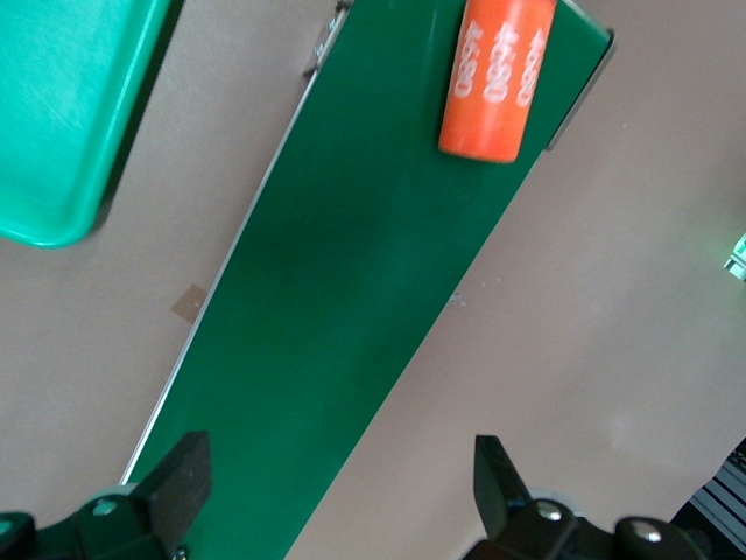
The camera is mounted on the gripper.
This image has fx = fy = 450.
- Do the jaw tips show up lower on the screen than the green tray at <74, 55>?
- Yes.
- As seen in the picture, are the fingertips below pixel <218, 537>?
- No.
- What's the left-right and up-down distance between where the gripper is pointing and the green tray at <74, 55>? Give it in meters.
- 0.171 meters to the left, 0.183 meters up.
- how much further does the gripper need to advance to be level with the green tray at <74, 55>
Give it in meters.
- 0.130 meters.
